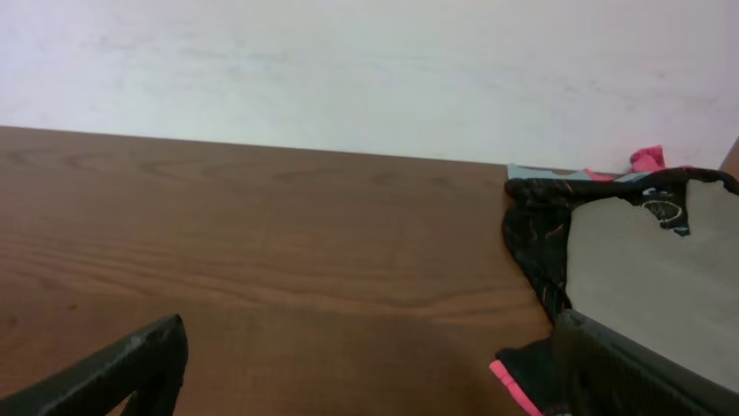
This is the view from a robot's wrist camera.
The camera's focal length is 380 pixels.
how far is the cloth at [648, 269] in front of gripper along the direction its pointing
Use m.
0.228m

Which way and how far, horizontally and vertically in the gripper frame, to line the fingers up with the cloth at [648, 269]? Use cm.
26.8cm to the right / 13.1cm down

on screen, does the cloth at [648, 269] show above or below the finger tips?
above

